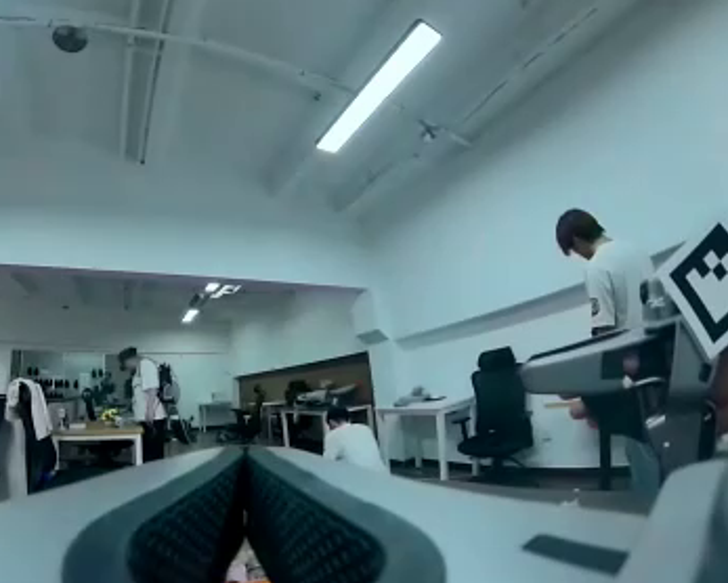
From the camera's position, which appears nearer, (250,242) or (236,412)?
(250,242)

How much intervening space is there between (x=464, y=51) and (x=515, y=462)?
335.5 centimetres

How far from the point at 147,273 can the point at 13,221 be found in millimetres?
1377

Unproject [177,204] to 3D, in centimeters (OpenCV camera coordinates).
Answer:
(-178.7, -89.9, 268.1)

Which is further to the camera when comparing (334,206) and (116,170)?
(334,206)

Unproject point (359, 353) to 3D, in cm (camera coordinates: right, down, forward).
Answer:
(-3.9, 86.7, 453.1)

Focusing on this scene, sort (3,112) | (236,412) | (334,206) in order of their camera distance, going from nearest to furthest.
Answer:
(3,112)
(334,206)
(236,412)

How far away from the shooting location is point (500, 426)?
271.6 centimetres

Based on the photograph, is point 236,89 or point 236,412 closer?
point 236,89

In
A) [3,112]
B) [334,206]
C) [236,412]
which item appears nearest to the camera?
[3,112]

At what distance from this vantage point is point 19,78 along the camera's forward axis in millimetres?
1224

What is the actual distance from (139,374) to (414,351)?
3012mm

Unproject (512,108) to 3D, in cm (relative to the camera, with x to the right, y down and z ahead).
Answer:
(146.9, -163.5, 280.3)

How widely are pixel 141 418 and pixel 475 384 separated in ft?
10.25

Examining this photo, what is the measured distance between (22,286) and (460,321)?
19.422ft

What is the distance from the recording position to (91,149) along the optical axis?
217.8 centimetres

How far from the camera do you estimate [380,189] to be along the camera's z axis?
380.0 centimetres

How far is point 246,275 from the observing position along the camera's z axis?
2979 mm

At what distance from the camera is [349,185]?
3.85m

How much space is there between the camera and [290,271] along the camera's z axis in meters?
3.33

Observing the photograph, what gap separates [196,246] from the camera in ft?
8.88

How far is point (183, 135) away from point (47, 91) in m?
1.35

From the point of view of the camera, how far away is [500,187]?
2985 millimetres
